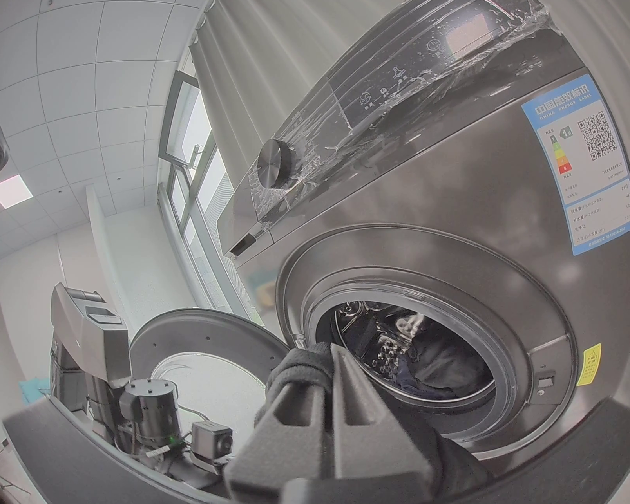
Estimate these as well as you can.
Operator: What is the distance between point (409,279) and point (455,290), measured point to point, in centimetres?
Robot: About 4.5 centimetres apart.
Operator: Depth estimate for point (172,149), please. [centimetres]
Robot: Around 219.7 centimetres.
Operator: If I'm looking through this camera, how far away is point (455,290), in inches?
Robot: Roughly 6.4 inches from the viewpoint.
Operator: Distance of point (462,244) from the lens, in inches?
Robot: Estimated at 5.5 inches.
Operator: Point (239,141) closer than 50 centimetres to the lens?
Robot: no
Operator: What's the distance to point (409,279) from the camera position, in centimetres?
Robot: It's about 19.0 centimetres away.
